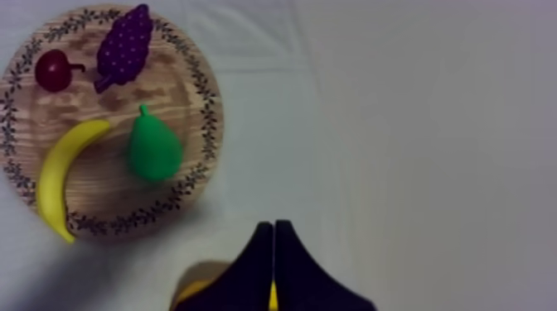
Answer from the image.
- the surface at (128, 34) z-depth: 32 centimeters.
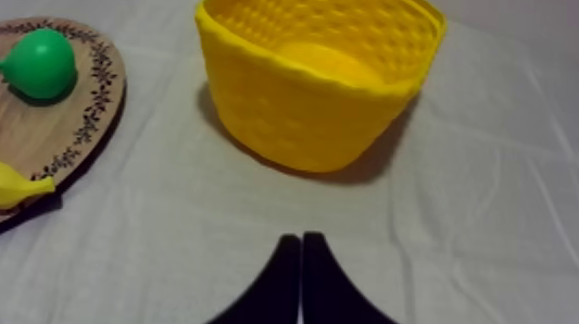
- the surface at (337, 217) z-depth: 32 centimeters.
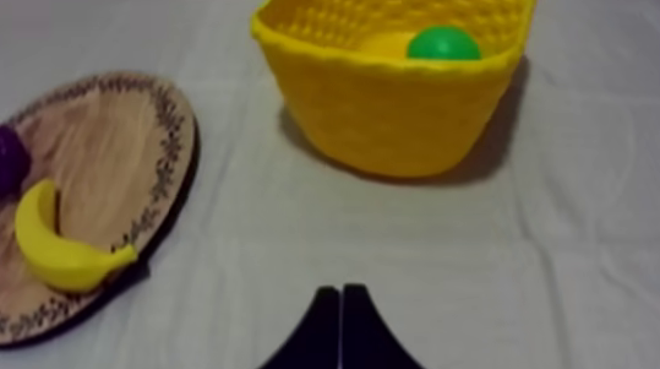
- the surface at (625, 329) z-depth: 24 centimeters.
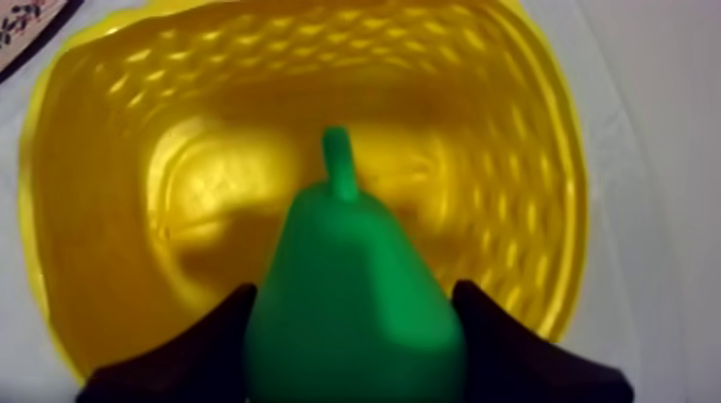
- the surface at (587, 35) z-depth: 28 centimeters.
